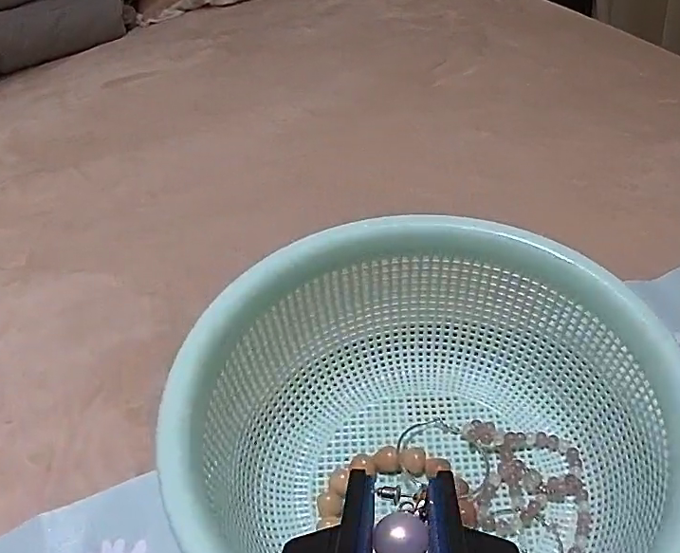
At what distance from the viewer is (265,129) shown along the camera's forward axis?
1.851 feet

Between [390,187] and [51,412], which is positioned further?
[390,187]

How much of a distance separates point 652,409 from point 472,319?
0.10m

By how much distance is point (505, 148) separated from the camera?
0.50 meters

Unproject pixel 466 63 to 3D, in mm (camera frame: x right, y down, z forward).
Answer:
(148, -265, 674)

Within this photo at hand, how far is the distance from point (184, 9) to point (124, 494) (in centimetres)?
108.8

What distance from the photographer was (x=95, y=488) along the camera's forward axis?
10.37 inches

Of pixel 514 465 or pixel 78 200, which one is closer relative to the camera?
pixel 514 465

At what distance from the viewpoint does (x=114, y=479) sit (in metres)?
0.27

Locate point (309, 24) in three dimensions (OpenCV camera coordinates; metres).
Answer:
(-0.055, -0.406, 0.879)

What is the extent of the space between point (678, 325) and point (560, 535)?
0.501ft

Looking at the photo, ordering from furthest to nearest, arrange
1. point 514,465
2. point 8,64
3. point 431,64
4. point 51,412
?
point 8,64
point 431,64
point 51,412
point 514,465

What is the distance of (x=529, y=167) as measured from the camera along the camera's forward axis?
469 millimetres

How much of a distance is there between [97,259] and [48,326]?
7.3cm

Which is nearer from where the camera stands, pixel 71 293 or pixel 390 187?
pixel 71 293

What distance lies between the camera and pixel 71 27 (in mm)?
974

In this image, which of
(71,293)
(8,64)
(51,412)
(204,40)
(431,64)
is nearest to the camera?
(51,412)

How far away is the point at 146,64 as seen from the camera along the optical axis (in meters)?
0.82

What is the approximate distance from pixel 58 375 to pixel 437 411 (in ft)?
0.75

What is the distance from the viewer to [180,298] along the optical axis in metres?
0.37

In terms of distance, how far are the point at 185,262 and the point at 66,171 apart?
249mm

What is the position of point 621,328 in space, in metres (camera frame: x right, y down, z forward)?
(0.122, 0.021, 0.234)

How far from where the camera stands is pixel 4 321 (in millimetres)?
377
